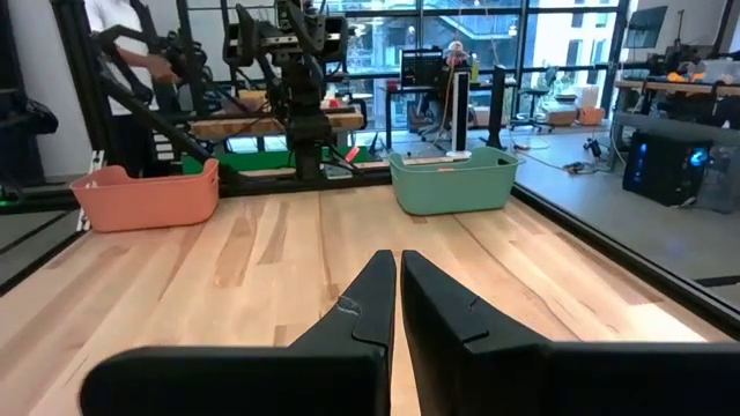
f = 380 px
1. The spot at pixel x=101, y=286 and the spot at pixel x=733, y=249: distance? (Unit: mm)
Approximately 2971 mm.
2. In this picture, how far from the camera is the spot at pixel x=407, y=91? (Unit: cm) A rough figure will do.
Maybe 442 cm.
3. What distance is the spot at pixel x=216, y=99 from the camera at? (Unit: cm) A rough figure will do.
Approximately 191 cm.
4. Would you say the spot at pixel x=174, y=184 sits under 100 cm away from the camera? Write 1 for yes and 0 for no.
1
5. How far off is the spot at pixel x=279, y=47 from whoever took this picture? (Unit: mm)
558 mm, roughly.
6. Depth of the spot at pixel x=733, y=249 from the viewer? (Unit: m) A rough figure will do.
Its depth is about 2.15 m.
